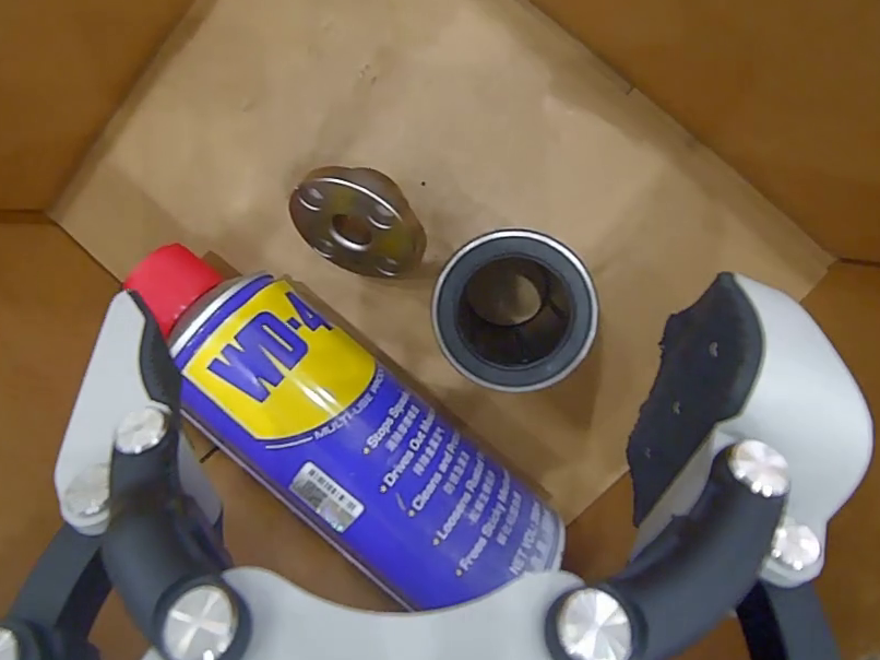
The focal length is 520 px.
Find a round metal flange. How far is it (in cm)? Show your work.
Location: (359, 221)
Edge pixels: (305, 178), (419, 265)
Apparent size = √((419 − 305)² + (265 − 178)²) = 143 px
Actual size ≈ 5.7 cm
Distance from the camera = focal length × actual size / apparent size = 520 × 5.7 / 143 = 20.7 cm
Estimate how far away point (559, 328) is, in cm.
17.0
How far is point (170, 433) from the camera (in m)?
0.086
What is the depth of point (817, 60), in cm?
12.6
